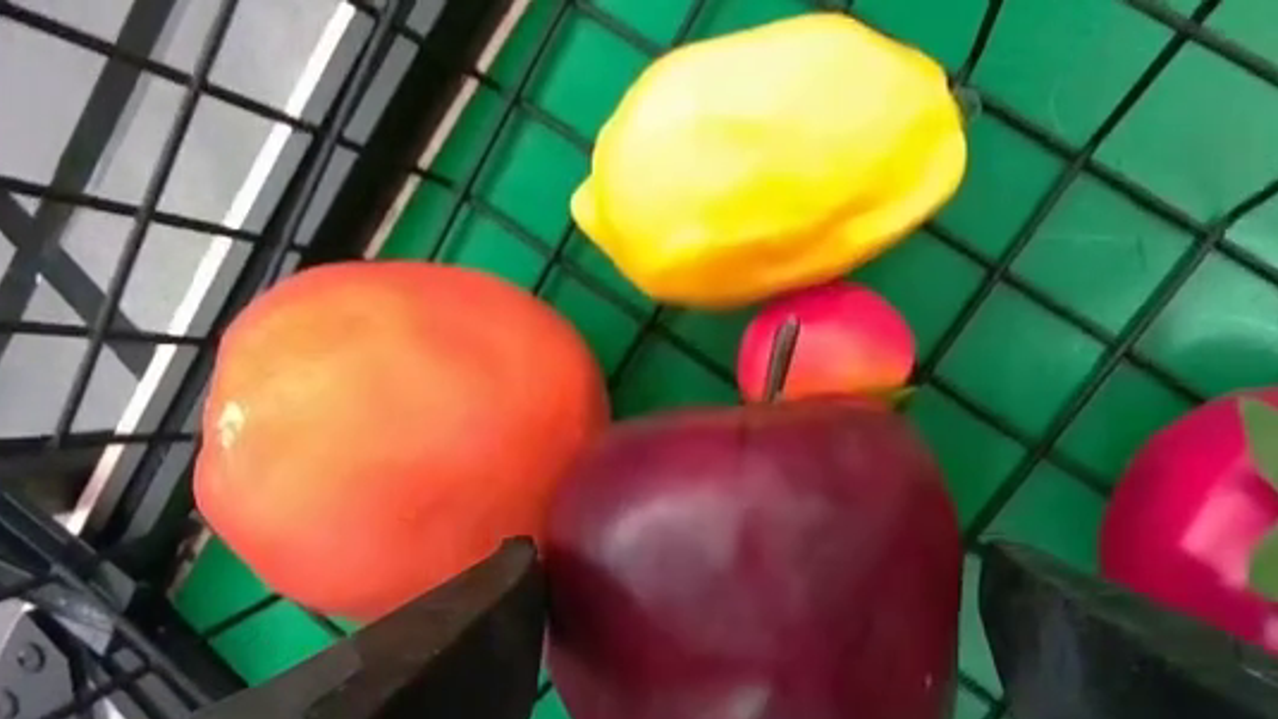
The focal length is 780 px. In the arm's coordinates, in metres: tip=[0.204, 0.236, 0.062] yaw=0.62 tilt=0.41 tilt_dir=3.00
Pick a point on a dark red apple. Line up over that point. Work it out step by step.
Dark red apple: at (751, 600)
Going straight down, the gripper lands at: (768, 572)
Gap right in the picture ≈ 0.003 m
Gap up in the picture ≈ 0.002 m
Picture right, in the arm's axes = (cos(yaw), sin(yaw)) = (cos(0.62), sin(0.62)) = (0.814, 0.581)
Picture up, in the arm's axes = (-sin(yaw), cos(yaw)) = (-0.581, 0.814)
Move = gap right * picture right + gap up * picture up = 0.003 * (0.814, 0.581) + 0.002 * (-0.581, 0.814) = (0.001, 0.003) m
Target = tip + move = (0.204, 0.236) + (0.001, 0.003) = (0.205, 0.239) m
Distance to move = sqrt(0.001^2 + 0.003^2) = 0.003 m
Lined up before the move (within 0.02 m)? 0.003 < 0.02, so yes
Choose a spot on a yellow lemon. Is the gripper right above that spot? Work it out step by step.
Yellow lemon: at (775, 149)
Going straight down, the gripper lands at: (768, 572)
Gap right in the picture ≈ -0.003 m
Gap up in the picture ≈ 0.063 m
Picture right, in the arm's axes = (cos(yaw), sin(yaw)) = (cos(0.62), sin(0.62)) = (0.814, 0.581)
Picture up, in the arm's axes = (-sin(yaw), cos(yaw)) = (-0.581, 0.814)
Move = gap right * picture right + gap up * picture up = -0.003 * (0.814, 0.581) + 0.063 * (-0.581, 0.814) = (-0.039, 0.050) m
Target = tip + move = (0.204, 0.236) + (-0.039, 0.050) = (0.165, 0.286) m
Distance to move = sqrt((-0.039)^2 + 0.050^2) = 0.063 m
Lined up (within 0.02 m)? 0.063 >= 0.02, so no
